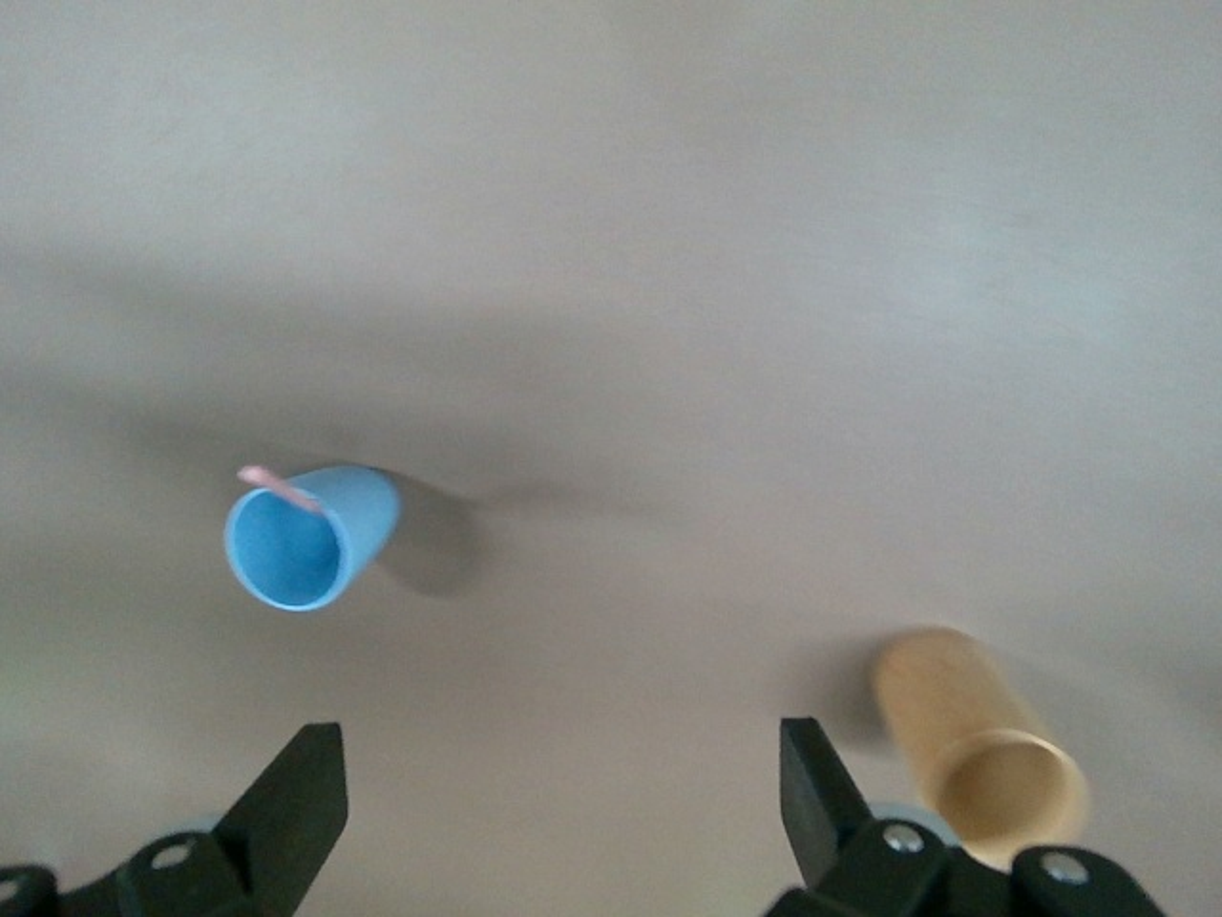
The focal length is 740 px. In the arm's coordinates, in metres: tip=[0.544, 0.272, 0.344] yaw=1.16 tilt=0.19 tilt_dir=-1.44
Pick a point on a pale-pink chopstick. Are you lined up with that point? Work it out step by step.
Pale-pink chopstick: pixel (256, 476)
Going straight down, the gripper lands at: (675, 444)
Offset right in the picture ≈ -0.238 m
Offset up in the picture ≈ -0.004 m
Picture right, in the arm's axes = (cos(yaw), sin(yaw)) = (cos(1.16), sin(1.16)) = (0.399, 0.917)
Picture up, in the arm's axes = (-sin(yaw), cos(yaw)) = (-0.917, 0.399)
Move = offset right · picture right + offset up · picture up = -0.238 · (0.399, 0.917) + (-0.004) · (-0.917, 0.399) = (-0.091, -0.220) m
Goal = tip + move = (0.544, 0.272) + (-0.091, -0.220) = (0.453, 0.052) m
Length of the move = √((-0.091)² + (-0.220)²) = 0.238 m
Lined up (within 0.02 m)? 0.238 ≥ 0.02, so no
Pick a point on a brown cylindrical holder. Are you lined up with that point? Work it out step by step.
Brown cylindrical holder: pixel (990, 768)
Going straight down, the gripper lands at: (675, 444)
Offset right in the picture ≈ 0.197 m
Offset up in the picture ≈ -0.188 m
Picture right, in the arm's axes = (cos(yaw), sin(yaw)) = (cos(1.16), sin(1.16)) = (0.399, 0.917)
Picture up, in the arm's axes = (-sin(yaw), cos(yaw)) = (-0.917, 0.399)
Move = offset right · picture right + offset up · picture up = 0.197 · (0.399, 0.917) + (-0.188) · (-0.917, 0.399) = (0.251, 0.106) m
Goal = tip + move = (0.544, 0.272) + (0.251, 0.106) = (0.795, 0.378) m
Length of the move = √(0.251² + 0.106²) = 0.272 m
Lined up (within 0.02 m)? 0.272 ≥ 0.02, so no
